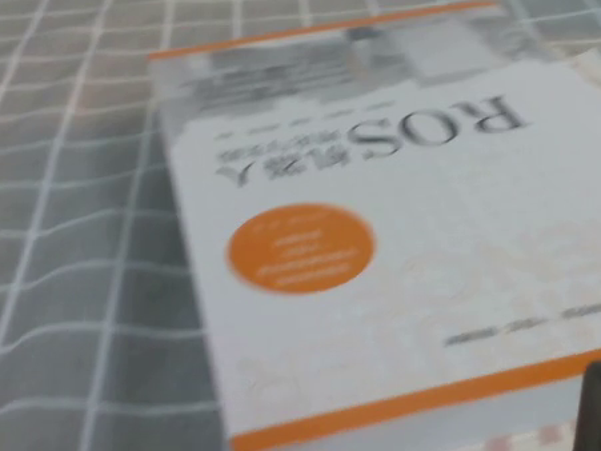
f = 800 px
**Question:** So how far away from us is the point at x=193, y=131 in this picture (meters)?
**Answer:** 0.35

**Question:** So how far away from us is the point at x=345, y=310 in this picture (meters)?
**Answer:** 0.25

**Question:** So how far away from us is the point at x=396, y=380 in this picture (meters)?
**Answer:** 0.23

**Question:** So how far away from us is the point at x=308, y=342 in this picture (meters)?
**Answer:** 0.25

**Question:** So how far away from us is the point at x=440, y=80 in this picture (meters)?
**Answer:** 0.37

